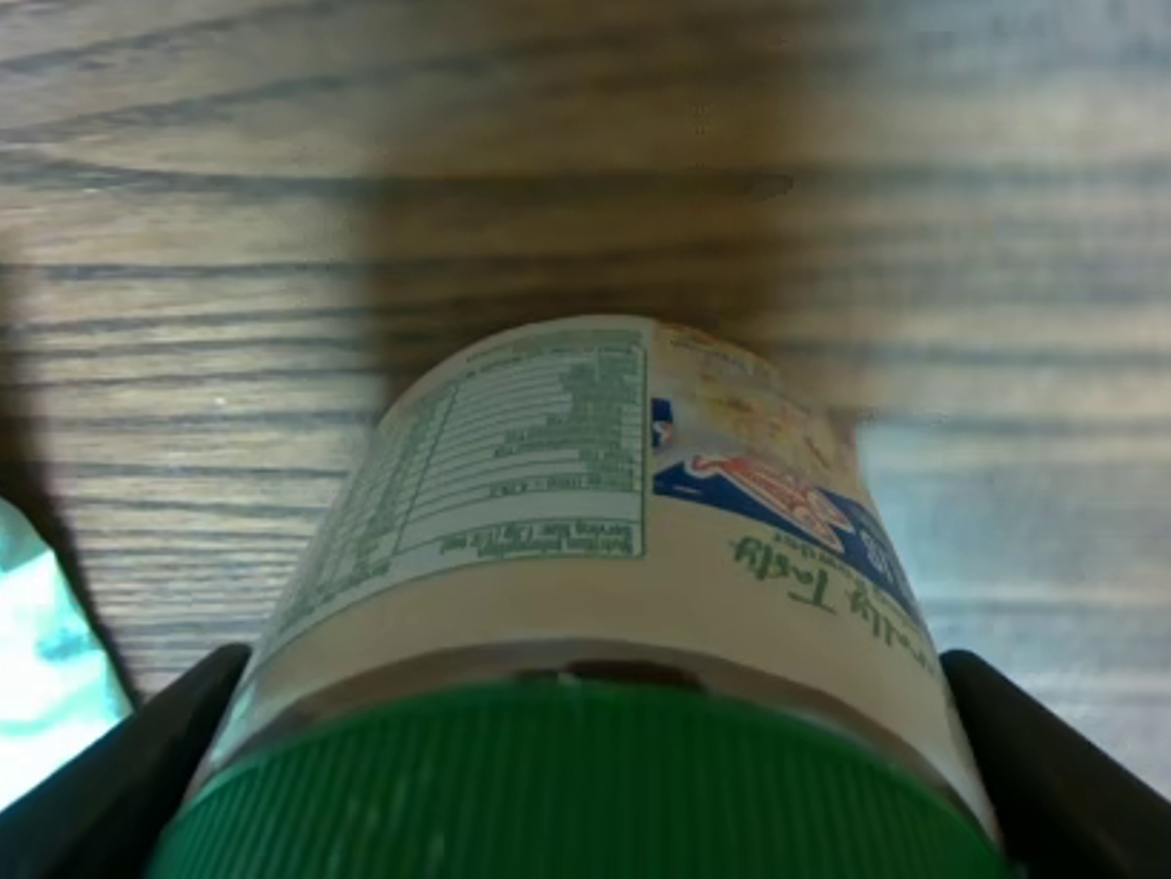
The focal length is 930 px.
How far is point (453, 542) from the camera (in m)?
0.072
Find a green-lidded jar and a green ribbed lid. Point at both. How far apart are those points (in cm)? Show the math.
Green-lidded jar: at (591, 680), depth: about 6.0 cm
Green ribbed lid: at (522, 777), depth: about 5.4 cm
Offset across the image: about 0.6 cm
Depth offset = 6.0 - 5.4 = 0.6 cm
Straight-line distance = sqrt(offset across the image^2 + depth offset^2) = sqrt(0.6^2 + 0.6^2) = 0.8 cm
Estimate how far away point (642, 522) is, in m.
0.072
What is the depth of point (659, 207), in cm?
10.9
